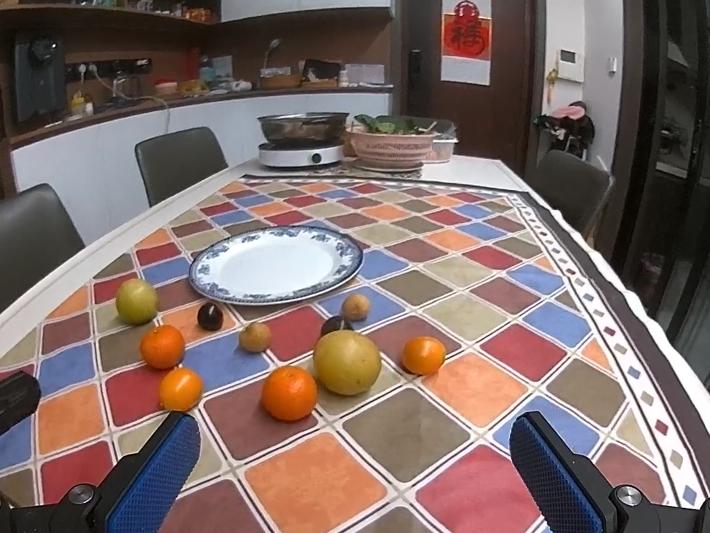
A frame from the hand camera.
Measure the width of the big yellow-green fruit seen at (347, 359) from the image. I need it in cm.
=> 4.9 centimetres or so.
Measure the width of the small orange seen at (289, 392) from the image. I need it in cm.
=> 3.9 centimetres or so.
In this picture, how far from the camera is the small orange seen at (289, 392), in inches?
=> About 9.7 inches.
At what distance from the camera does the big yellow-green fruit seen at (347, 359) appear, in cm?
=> Looks like 26.2 centimetres.
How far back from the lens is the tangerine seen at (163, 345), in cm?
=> I'd say 29.1 centimetres.
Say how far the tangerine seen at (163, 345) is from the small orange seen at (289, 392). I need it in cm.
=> I get 12.8 centimetres.
